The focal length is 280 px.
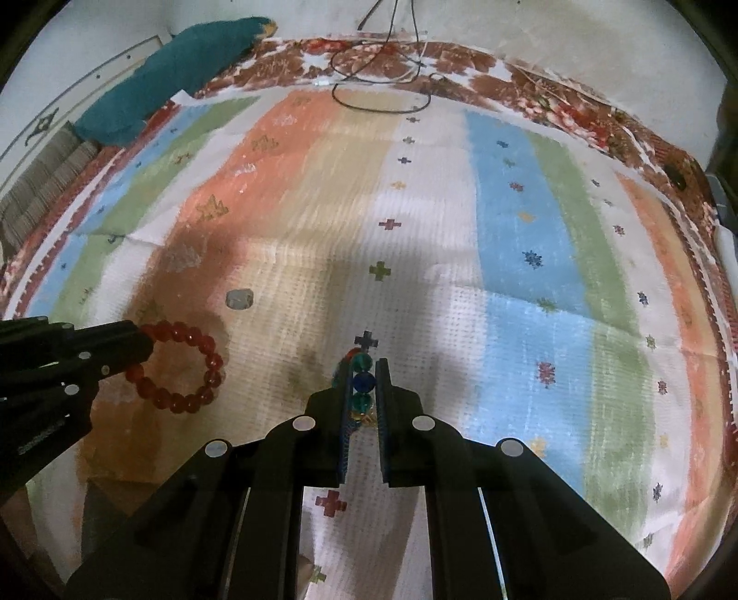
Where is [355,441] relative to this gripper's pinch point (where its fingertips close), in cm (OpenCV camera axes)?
(-0.9, 5.1, 3.5)

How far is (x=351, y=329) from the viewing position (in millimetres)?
200

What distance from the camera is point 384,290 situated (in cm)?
21.3

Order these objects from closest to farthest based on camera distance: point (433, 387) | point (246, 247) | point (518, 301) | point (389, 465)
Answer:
point (389, 465), point (433, 387), point (518, 301), point (246, 247)

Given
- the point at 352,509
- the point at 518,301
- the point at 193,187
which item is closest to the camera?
the point at 352,509

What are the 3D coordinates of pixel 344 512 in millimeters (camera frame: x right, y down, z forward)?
(-15, 131, 141)

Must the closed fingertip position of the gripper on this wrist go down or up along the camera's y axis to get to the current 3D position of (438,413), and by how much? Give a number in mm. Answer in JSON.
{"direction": "down", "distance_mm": 35}

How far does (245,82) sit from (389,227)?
59.2 cm

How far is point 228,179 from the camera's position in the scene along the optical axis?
0.926 feet

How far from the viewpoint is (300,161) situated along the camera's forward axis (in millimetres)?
297

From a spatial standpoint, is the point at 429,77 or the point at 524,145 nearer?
the point at 524,145

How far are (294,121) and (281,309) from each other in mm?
309

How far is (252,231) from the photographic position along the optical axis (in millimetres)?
244

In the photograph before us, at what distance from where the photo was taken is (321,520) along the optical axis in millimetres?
138

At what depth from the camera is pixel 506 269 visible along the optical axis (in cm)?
22.8

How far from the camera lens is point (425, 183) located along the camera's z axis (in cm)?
27.9

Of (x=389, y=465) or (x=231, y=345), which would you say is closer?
(x=389, y=465)

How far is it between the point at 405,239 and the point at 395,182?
0.08 m

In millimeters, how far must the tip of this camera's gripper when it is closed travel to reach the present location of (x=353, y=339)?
70

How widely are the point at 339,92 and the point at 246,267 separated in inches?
15.52

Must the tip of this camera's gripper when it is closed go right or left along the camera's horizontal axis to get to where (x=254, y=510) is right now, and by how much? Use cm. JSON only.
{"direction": "left", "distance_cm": 2.5}

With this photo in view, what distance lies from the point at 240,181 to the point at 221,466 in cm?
30.7

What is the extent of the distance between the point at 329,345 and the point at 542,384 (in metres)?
0.16

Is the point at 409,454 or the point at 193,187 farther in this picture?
the point at 193,187

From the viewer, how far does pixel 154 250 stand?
23.0 cm

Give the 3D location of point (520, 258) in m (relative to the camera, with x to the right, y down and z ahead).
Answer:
(0.141, -0.041, 0.235)

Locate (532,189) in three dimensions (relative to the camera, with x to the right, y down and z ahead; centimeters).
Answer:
(20.5, -14.0, 29.1)
